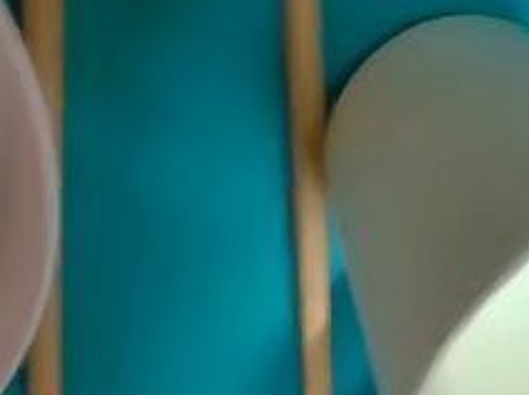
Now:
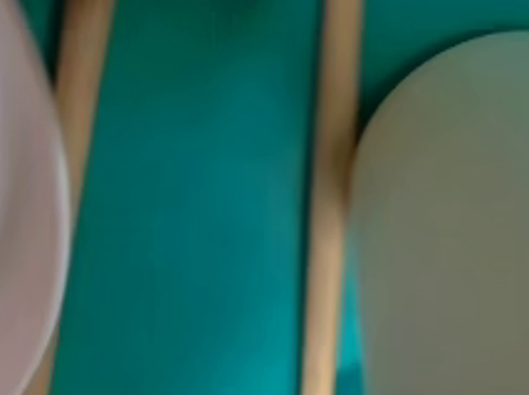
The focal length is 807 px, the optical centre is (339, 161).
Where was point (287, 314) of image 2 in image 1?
[265, 237]
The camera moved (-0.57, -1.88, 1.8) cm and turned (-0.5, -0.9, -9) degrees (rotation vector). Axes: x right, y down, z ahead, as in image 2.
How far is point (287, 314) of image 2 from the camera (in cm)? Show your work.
In image 1: (265, 237)
Lens distortion: small
With the camera's turn undone = (265, 237) rotated by (0.5, 0.9, 9) degrees = (267, 218)
Shift in y = 218 − 314 = -96 px
Pixels from centre = 218 − 161 = 57 px
Depth = (focal length × move down − pixels from centre × move ahead) ÷ shift = (807 × (-1.88) − 57 × 1.8) ÷ (-96) = (-1517.16 − 102.6) ÷ (-96) = -1619.76 ÷ (-96) = 16.9 cm
